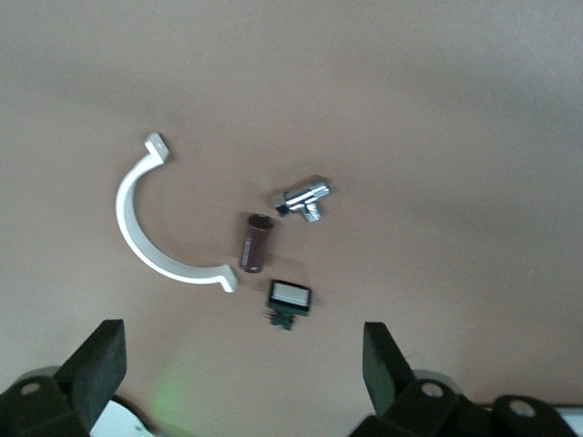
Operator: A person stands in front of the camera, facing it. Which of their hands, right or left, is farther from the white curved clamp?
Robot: Left.
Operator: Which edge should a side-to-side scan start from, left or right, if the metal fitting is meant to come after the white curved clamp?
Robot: Left.
